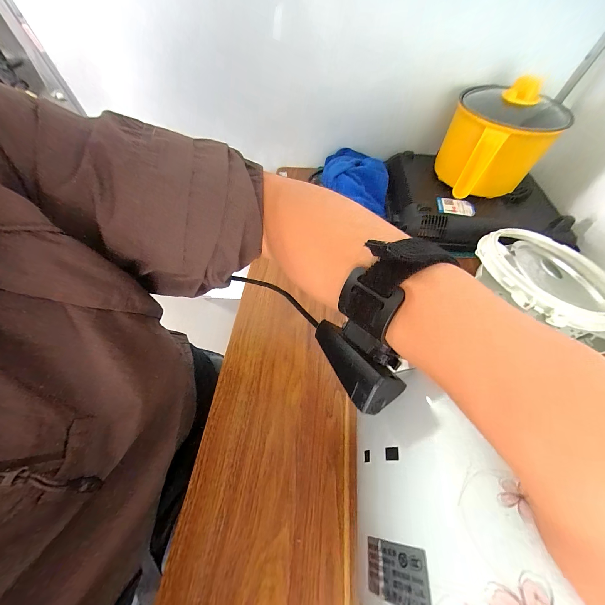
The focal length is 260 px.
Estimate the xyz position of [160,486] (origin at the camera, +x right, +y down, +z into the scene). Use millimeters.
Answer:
(-137, 177, 252)

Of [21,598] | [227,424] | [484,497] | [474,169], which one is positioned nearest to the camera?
[484,497]

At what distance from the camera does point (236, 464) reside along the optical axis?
300 millimetres

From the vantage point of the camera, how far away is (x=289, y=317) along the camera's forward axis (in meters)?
0.401

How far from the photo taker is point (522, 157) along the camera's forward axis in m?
0.424

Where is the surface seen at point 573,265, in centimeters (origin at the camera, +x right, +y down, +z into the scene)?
(45.1, -6.2, 43.4)

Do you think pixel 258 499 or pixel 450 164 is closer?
pixel 258 499

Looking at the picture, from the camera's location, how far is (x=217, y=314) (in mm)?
1270

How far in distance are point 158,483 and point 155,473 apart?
0.010 m

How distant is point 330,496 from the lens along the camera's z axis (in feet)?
0.934

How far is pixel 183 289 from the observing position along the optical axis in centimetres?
24.8

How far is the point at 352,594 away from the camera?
0.246m

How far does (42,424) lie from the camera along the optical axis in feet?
0.562

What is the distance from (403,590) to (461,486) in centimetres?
6.1

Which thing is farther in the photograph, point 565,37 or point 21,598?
point 565,37

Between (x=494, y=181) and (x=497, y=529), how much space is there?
528 mm

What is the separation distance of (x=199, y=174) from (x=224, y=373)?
0.842 feet

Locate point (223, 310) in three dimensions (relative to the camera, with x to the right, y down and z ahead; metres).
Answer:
(-0.384, 0.040, 1.274)

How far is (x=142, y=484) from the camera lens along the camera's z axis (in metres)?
0.239

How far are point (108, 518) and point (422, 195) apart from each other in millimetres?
692

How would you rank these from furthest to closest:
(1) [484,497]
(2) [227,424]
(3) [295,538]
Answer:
(2) [227,424], (3) [295,538], (1) [484,497]

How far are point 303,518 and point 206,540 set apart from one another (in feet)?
0.323

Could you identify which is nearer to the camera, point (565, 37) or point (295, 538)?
point (295, 538)
